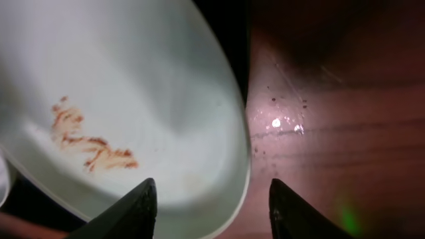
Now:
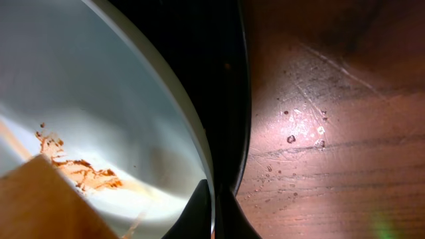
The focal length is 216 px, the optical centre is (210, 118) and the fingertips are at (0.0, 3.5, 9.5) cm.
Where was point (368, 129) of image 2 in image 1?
[337, 117]
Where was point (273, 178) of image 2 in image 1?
[259, 158]
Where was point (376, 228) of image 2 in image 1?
[339, 202]
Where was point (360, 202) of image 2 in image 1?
[327, 180]
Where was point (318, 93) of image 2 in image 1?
[301, 85]
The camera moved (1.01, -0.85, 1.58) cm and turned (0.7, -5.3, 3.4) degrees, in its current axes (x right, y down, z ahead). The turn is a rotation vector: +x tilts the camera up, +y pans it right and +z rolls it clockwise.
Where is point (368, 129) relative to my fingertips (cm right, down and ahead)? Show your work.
In image 1: (337, 117)
Lens distortion: small
Corrected for the turn = (337, 117) rotated by (-0.7, 5.3, -3.4) degrees = (365, 111)
Parallax in y = 111 - 129 = -18 px
Pixels from centre = 111 - 118 = -7 px
Depth = (focal length × move down - pixels from centre × move ahead) / parallax = (216 × (-0.85) - (-7) × 1.58) / (-18) = (-183.6 - (-11.06)) / (-18) = -172.54 / (-18) = 9.6 cm
Right of the camera = (x - centre x) × depth / focal length = (368 - 210) × 9.6 / 216 = 7.0 cm
Down from the camera = (y - centre y) × depth / focal length = (129 - 118) × 9.6 / 216 = 0.5 cm
From the fingertips = (right, down, depth) - fingertips = (7.0, 0.5, 9.6) - (0.0, 3.5, 9.5) = (7.0, -3.0, 0.1) cm
Would the fingertips close on that exact spot? no
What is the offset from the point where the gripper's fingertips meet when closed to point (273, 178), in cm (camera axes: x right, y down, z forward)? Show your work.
In image 1: (259, 158)
Lens distortion: small
Corrected for the turn = (259, 158) rotated by (-0.7, 5.3, -3.4) degrees = (283, 158)
Parallax in y = 158 - 178 = -20 px
Pixels from centre = 158 - 118 = 40 px
Depth = (focal length × move down - pixels from centre × move ahead) / parallax = (216 × (-0.85) - 40 × 1.58) / (-20) = (-183.6 - 63.2) / (-20) = -246.8 / (-20) = 12.3 cm
Right of the camera = (x - centre x) × depth / focal length = (273 - 210) × 12.3 / 216 = 3.6 cm
Down from the camera = (y - centre y) × depth / focal length = (178 - 118) × 12.3 / 216 = 3.4 cm
From the fingertips = (right, down, depth) - fingertips = (3.6, 3.4, 12.3) - (0.0, 3.5, 9.5) = (3.6, -0.1, 2.8) cm
Would the fingertips close on that exact spot? no
